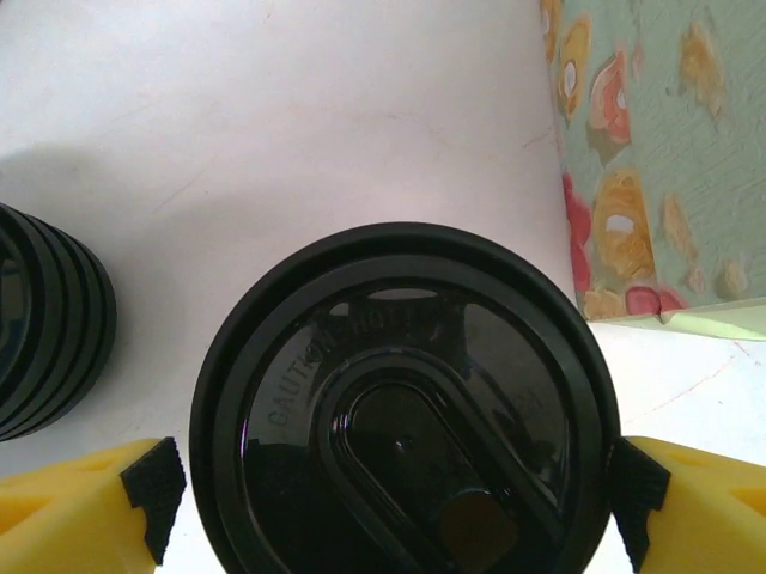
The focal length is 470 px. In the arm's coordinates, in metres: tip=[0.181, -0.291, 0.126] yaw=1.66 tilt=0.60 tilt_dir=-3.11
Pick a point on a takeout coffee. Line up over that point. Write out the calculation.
Takeout coffee: at (401, 443)
Spot straight below the gripper: (391, 459)
Error right in the image ≈ 0.002 m
Error up in the image ≈ 0.004 m
Image right, in the arm's axes = (cos(yaw), sin(yaw)) = (cos(1.66), sin(1.66)) = (-0.089, 0.996)
Image up, in the arm's axes = (-sin(yaw), cos(yaw)) = (-0.996, -0.089)
Move = error right × image right + error up × image up = 0.002 × (-0.089, 0.996) + 0.004 × (-0.996, -0.089) = (-0.004, 0.002) m
Target = tip + move = (0.181, -0.291) + (-0.004, 0.002) = (0.177, -0.289) m
Distance to move = √((-0.004)² + 0.002²) = 0.004 m
Lined up already (within 0.02 m)? 0.004 < 0.02, so yes
